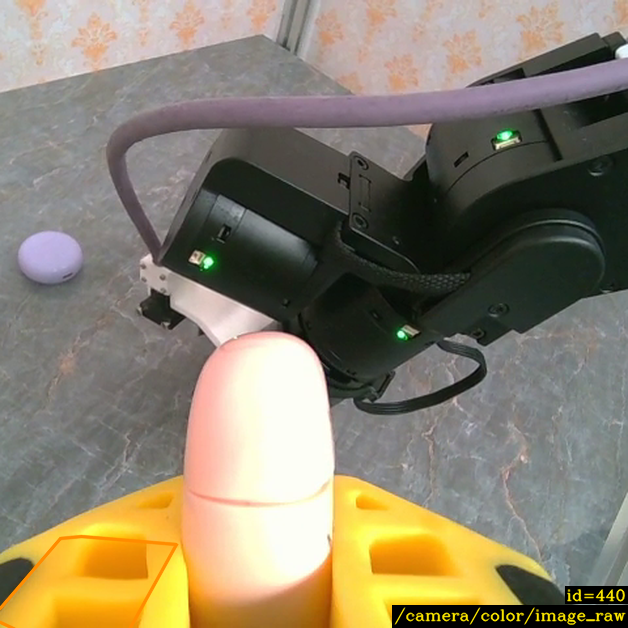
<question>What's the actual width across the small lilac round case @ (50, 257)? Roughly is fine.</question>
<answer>Around 5 centimetres.</answer>
